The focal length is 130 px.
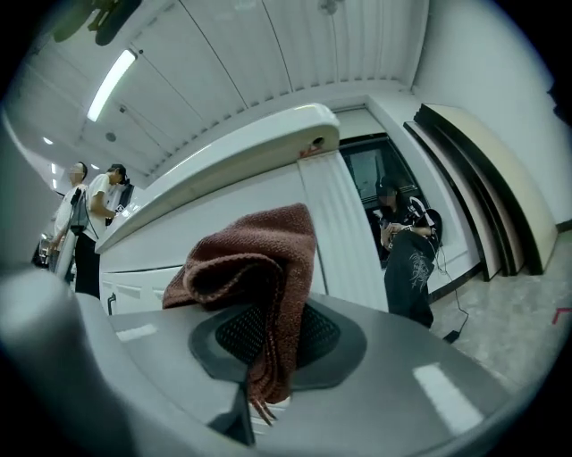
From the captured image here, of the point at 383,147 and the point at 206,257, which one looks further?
the point at 383,147

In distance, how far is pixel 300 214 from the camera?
95mm

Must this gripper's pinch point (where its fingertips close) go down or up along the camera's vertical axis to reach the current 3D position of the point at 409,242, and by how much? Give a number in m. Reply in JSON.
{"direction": "down", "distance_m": 0.048}

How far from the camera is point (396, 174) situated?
124.8 cm

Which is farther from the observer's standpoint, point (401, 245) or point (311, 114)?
point (401, 245)

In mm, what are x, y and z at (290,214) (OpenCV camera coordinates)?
(3, -7, 94)

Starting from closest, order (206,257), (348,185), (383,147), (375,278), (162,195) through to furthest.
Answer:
(206,257) < (375,278) < (348,185) < (162,195) < (383,147)

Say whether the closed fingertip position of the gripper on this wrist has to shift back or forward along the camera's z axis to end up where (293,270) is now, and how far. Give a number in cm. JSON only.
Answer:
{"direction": "back", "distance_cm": 2.4}

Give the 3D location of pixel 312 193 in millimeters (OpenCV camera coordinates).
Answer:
(27, -33, 137)

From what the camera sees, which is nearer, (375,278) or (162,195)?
(375,278)

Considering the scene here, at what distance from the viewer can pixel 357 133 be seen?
4.637 ft

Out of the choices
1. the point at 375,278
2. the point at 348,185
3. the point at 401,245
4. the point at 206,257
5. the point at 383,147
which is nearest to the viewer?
the point at 206,257

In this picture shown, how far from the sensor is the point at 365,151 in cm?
142.5

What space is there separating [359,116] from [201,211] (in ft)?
7.580

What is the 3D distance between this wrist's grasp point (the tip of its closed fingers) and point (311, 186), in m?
0.104

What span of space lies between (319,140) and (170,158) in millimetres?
3400

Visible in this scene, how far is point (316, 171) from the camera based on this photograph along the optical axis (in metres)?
0.141

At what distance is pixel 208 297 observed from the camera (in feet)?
0.228

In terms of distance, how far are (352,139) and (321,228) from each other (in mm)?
1864

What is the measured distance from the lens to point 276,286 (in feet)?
0.264

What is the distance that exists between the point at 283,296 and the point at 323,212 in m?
0.085

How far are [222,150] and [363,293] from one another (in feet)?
0.690

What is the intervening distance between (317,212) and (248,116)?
233.2 centimetres

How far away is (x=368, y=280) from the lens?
0.105m

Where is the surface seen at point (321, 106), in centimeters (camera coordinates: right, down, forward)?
(4.0, -13.4, 12.2)

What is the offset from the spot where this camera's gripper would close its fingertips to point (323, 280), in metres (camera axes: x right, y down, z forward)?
(0.041, -0.002, 0.008)

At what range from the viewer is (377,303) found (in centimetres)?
9.8
